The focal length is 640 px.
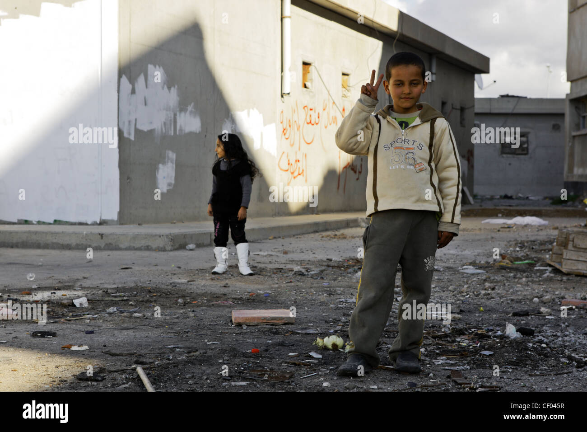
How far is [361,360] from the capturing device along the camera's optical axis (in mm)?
3201

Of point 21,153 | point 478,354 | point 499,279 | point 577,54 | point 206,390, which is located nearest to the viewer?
point 206,390

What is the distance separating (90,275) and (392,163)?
172 inches

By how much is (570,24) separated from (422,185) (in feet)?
41.7

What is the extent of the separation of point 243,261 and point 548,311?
3247 millimetres

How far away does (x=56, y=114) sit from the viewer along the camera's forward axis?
403 inches

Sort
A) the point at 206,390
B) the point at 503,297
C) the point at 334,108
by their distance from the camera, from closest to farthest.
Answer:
the point at 206,390 → the point at 503,297 → the point at 334,108

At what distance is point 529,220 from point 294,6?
23.5 feet

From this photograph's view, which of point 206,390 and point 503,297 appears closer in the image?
point 206,390

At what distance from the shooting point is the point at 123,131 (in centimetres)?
1019

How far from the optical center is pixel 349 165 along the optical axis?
17.5 meters

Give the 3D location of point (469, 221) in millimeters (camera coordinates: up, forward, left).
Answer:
(-135, 15266, -4192)

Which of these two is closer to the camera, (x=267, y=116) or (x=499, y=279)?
(x=499, y=279)

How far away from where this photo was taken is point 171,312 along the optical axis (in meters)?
4.84

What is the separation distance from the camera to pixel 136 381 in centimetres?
297

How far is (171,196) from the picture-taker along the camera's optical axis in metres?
11.3

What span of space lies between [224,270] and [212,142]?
5.72m

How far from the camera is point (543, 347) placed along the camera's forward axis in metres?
3.68

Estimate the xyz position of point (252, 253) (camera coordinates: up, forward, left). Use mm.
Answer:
(-525, 8914, 575)

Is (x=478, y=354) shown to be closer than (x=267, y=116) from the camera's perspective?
Yes

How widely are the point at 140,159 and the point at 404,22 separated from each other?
35.9ft

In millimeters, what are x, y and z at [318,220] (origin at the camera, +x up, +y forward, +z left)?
(-99, 13406, -525)
